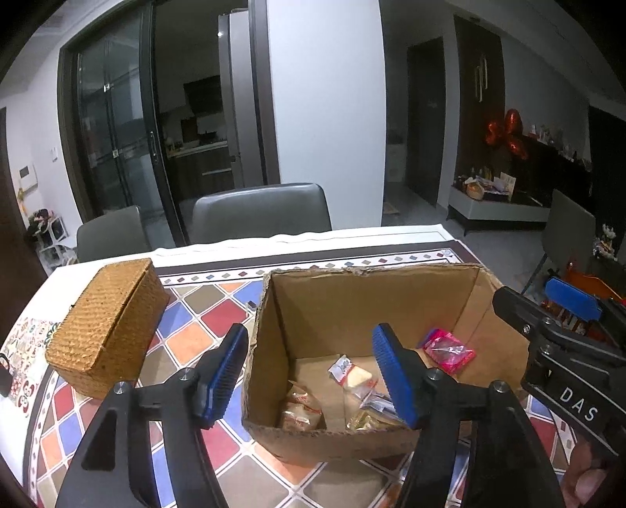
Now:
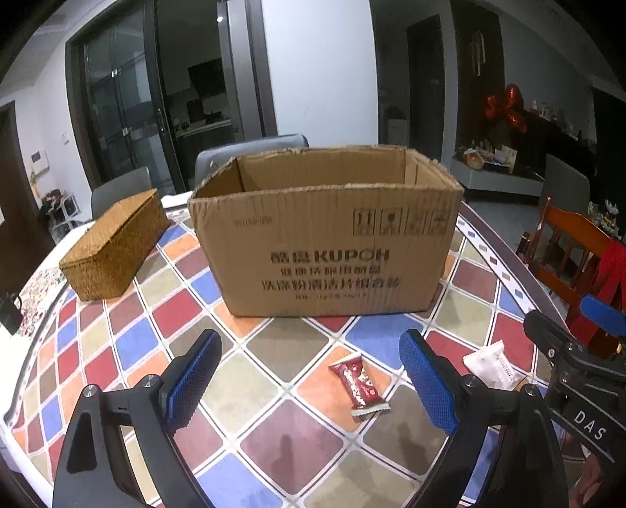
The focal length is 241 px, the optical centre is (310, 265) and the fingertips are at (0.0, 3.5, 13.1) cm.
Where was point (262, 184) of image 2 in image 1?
[306, 309]
